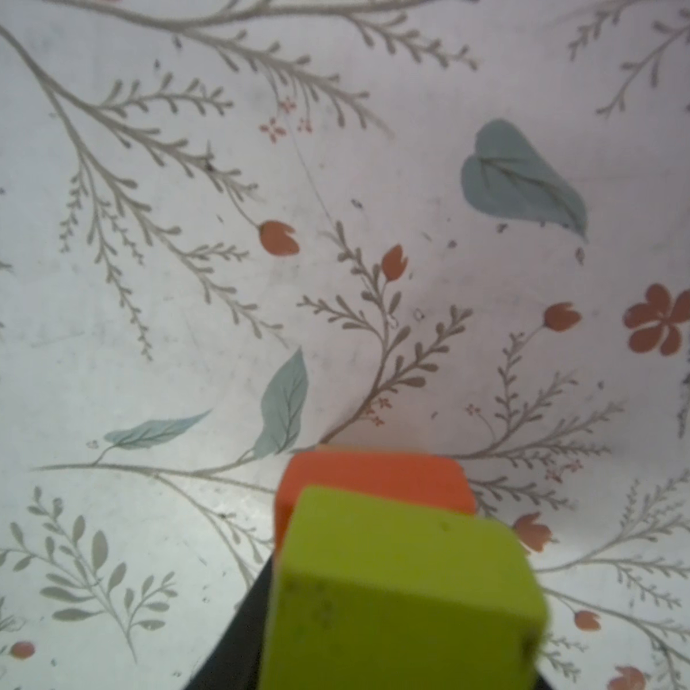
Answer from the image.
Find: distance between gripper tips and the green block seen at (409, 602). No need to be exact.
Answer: 6 cm.
